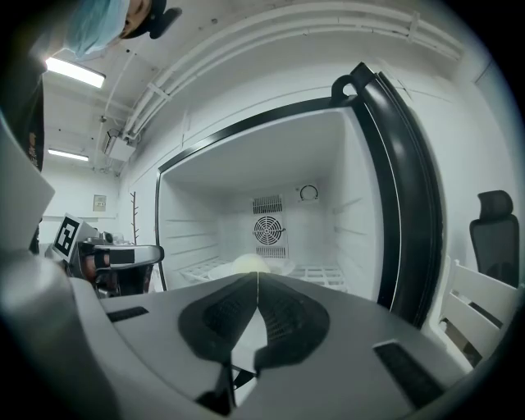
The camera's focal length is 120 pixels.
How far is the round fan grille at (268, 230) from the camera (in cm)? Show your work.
Physical size ≈ 8.1 cm
Endpoints: (257, 220), (278, 240)
Size in pixels = √((278 − 257)² + (240 − 220)²) = 29 px
Depth = focal length × physical size ÷ size in pixels = 120 × 8.1 ÷ 29 = 33.5 cm
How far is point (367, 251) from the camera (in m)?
0.105
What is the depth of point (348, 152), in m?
0.130
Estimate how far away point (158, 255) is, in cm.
14.0
